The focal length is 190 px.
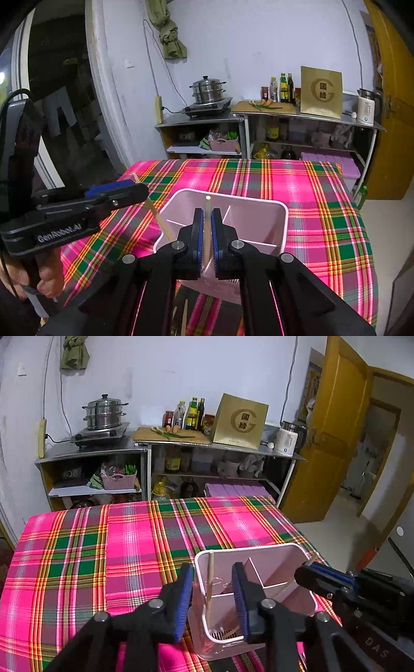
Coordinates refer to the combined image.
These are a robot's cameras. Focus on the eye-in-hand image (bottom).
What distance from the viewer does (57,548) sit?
0.301m

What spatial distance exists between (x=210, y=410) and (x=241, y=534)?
121.1 cm

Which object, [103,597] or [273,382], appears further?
[273,382]

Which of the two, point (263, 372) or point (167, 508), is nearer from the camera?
point (167, 508)

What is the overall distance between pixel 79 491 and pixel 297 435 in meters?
1.490

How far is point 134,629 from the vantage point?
5.7cm

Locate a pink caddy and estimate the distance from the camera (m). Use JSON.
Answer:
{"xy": [273, 551], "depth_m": 0.225}

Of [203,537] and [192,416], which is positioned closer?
[203,537]

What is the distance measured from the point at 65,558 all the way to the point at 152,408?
1249 mm

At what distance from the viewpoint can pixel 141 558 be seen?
33.7cm

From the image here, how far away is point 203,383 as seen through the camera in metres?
1.199

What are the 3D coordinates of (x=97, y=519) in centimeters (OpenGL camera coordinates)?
(-27.4, -3.4, -40.3)

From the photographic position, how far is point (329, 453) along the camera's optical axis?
1.362 metres

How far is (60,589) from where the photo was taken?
231 millimetres

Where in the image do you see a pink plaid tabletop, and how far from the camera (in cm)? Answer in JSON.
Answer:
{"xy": [99, 554], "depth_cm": 32.1}

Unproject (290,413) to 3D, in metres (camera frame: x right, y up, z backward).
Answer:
(0.776, 0.872, -1.474)

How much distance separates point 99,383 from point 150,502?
1.212 metres

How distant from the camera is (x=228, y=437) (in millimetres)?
1066

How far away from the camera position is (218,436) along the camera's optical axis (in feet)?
3.484
